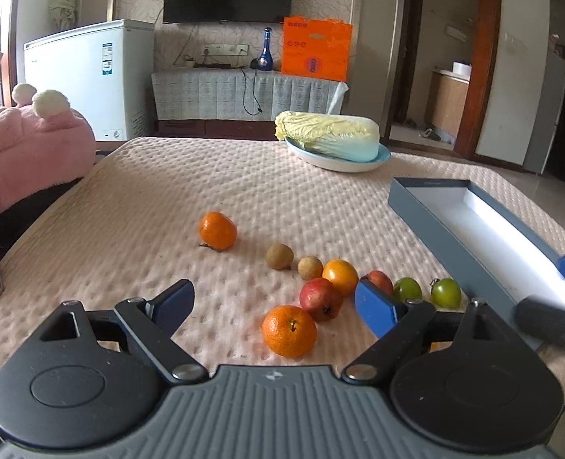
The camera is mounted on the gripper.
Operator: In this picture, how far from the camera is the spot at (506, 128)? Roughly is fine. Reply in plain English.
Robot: The spot at (506, 128) appears at a camera distance of 86 in.
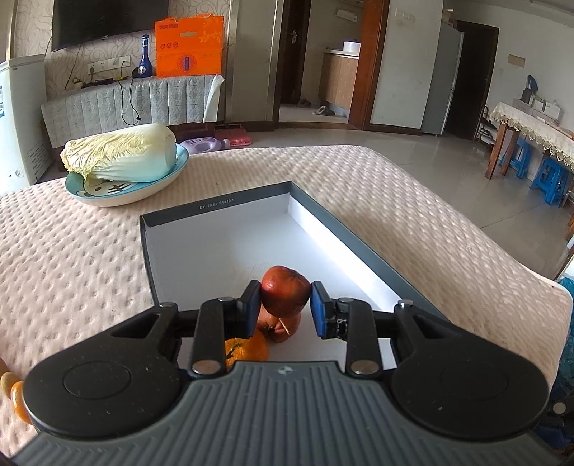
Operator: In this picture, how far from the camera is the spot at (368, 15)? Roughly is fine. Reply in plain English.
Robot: The spot at (368, 15) appears at a camera distance of 74 in.
